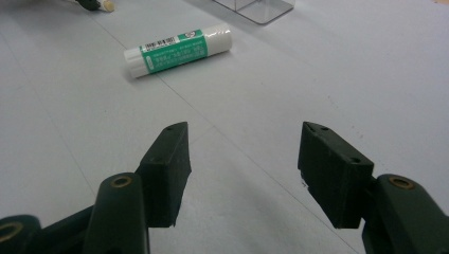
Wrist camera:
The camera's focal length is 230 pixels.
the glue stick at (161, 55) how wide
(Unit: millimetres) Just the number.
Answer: 23
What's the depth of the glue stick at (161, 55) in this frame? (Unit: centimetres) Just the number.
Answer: 19.9
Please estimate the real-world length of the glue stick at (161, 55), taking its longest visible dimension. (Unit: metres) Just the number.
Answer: 0.096
